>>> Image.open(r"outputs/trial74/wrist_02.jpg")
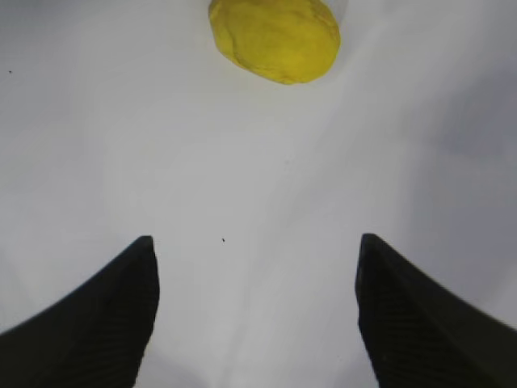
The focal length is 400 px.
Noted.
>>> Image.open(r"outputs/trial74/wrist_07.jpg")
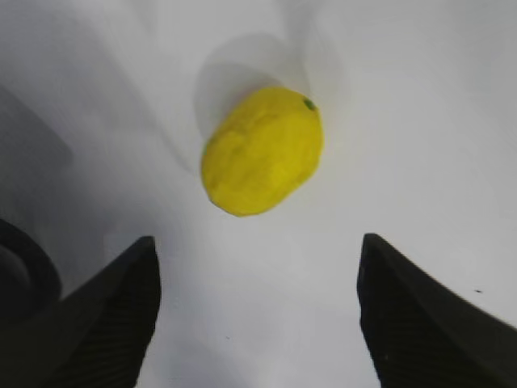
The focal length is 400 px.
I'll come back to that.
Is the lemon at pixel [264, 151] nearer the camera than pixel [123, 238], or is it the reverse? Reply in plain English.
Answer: The lemon at pixel [264, 151], it seems.
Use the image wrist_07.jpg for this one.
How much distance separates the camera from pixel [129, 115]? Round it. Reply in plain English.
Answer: I'd estimate 22 cm.
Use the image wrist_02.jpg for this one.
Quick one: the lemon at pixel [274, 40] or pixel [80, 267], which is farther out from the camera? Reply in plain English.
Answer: I think pixel [80, 267].
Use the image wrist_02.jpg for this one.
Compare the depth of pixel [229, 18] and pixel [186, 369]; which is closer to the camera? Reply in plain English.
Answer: The nearer one is pixel [229, 18].
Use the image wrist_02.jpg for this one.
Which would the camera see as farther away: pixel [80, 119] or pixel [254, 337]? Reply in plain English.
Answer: Pixel [254, 337] is the more distant one.
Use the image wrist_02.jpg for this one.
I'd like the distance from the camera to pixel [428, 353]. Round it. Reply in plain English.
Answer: Roughly 8 cm.
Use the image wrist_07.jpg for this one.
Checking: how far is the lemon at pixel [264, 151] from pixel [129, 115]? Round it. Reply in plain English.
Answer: I get 10 cm.
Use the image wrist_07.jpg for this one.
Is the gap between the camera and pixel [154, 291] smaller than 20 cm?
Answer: Yes
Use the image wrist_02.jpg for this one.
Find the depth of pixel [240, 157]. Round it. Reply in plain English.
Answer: 25 cm from the camera.
